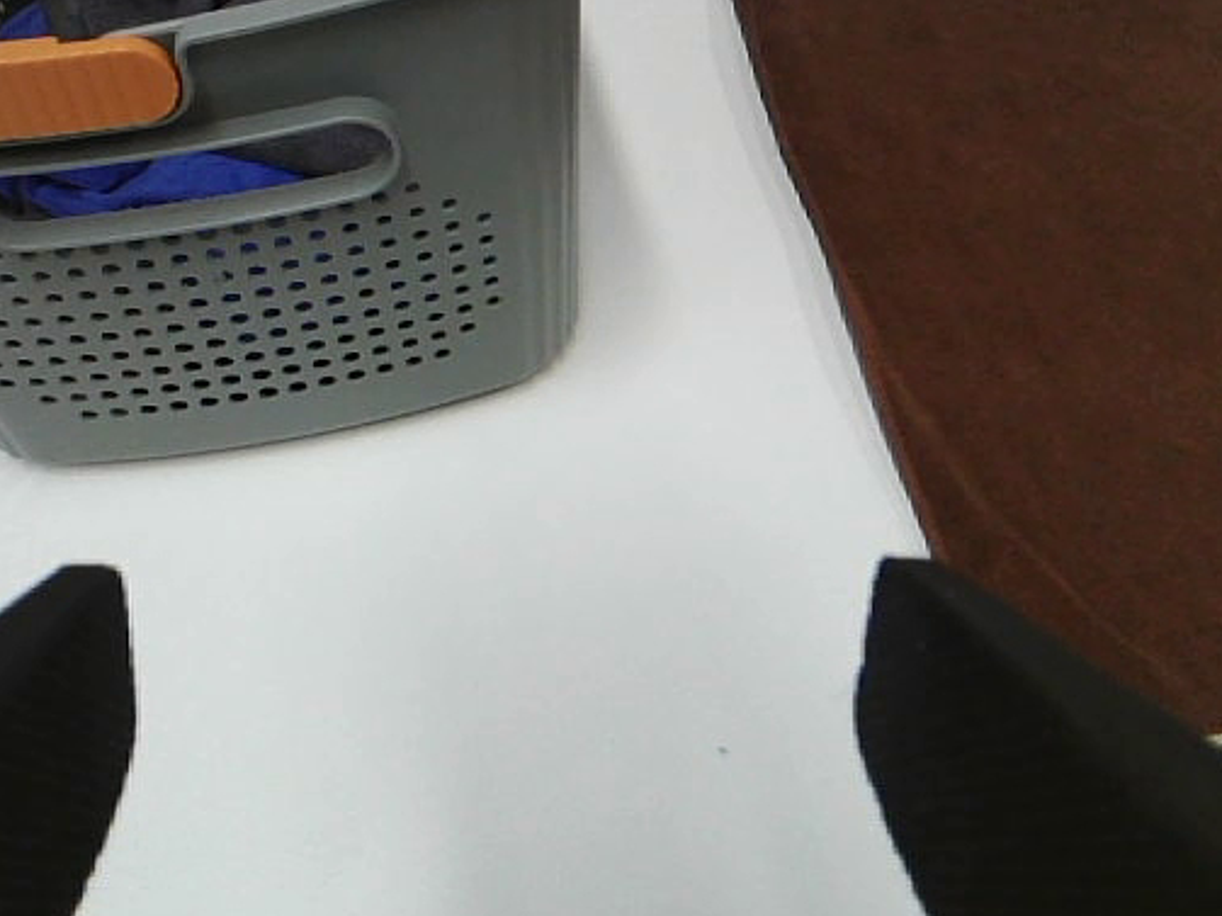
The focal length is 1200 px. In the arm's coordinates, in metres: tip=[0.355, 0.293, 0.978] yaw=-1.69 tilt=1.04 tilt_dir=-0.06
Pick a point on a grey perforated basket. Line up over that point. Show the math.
Grey perforated basket: at (404, 285)
Where the gripper would land: below the image
Error right in the image ≈ -0.043 m
Error up in the image ≈ 0.204 m
Image right, in the arm's axes = (cos(yaw), sin(yaw)) = (cos(-1.69), sin(-1.69)) = (-0.119, -0.993)
Image up, in the arm's axes = (-sin(yaw), cos(yaw)) = (0.993, -0.119)
Move = error right × image right + error up × image up = -0.043 × (-0.119, -0.993) + 0.204 × (0.993, -0.119) = (0.208, 0.018) m
New position = tip + move = (0.355, 0.293) + (0.208, 0.018) = (0.563, 0.311) m
Length of the move = √(0.208² + 0.018²) = 0.209 m
Lined up to begin with (within 0.02 m)? 0.209 ≥ 0.02, so no
